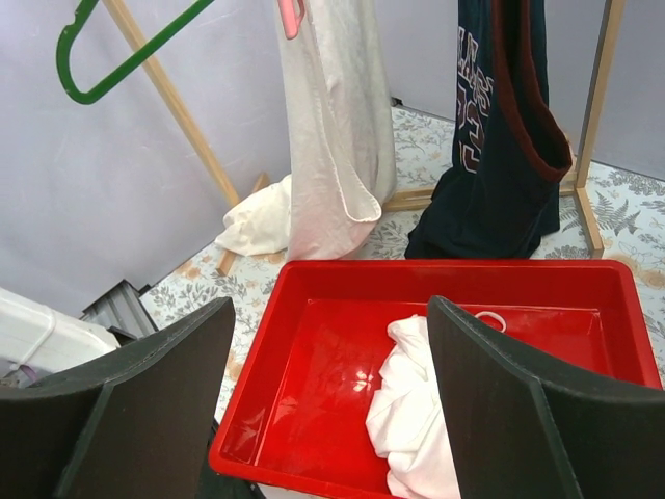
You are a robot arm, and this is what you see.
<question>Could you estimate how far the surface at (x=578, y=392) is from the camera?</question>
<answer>That's 6.3 cm.</answer>
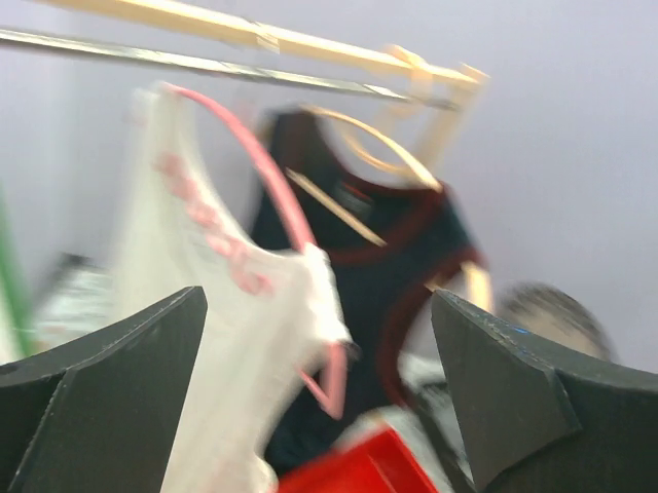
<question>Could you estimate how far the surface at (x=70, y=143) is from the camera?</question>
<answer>That's 66.9 cm.</answer>
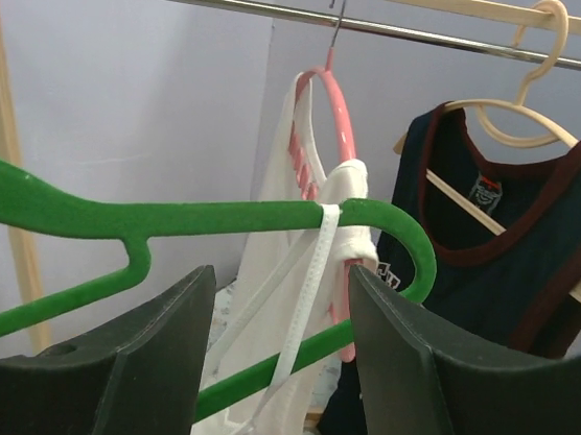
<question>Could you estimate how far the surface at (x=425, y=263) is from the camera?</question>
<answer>That's 19.7 cm.</answer>
